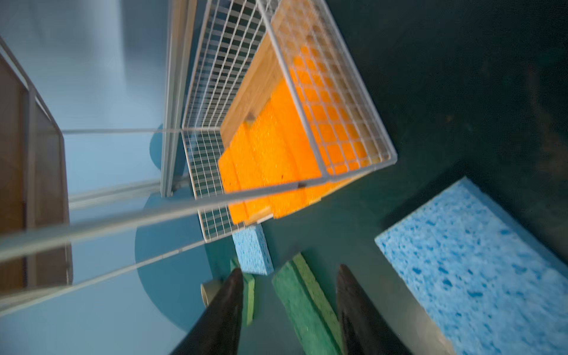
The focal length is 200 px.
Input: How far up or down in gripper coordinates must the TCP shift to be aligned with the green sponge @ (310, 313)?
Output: 0.159 m down
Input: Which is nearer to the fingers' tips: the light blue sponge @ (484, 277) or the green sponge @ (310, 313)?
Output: the light blue sponge
